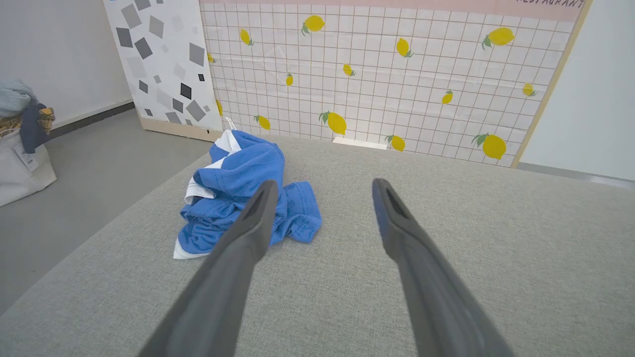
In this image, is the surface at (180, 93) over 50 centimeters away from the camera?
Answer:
Yes.
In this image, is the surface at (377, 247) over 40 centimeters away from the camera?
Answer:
No.
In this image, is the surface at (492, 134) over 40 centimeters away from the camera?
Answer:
Yes.
